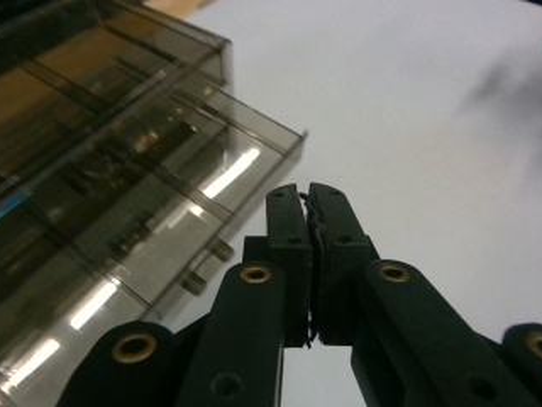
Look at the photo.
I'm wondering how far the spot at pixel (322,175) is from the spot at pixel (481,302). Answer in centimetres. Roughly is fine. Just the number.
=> 15
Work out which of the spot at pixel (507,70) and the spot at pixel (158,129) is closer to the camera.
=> spot at pixel (158,129)
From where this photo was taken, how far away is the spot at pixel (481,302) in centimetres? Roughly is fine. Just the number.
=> 26
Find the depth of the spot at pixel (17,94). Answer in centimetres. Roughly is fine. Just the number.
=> 23
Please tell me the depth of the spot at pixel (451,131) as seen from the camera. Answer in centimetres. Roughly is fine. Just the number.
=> 35
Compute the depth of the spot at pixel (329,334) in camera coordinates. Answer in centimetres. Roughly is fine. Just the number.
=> 8
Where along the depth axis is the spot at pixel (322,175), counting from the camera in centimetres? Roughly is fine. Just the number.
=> 31
